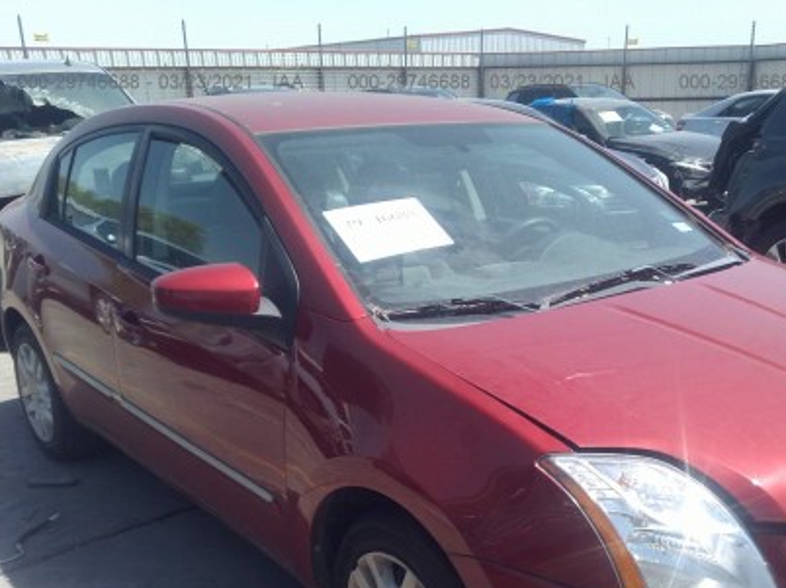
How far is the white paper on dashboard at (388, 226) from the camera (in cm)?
285.5
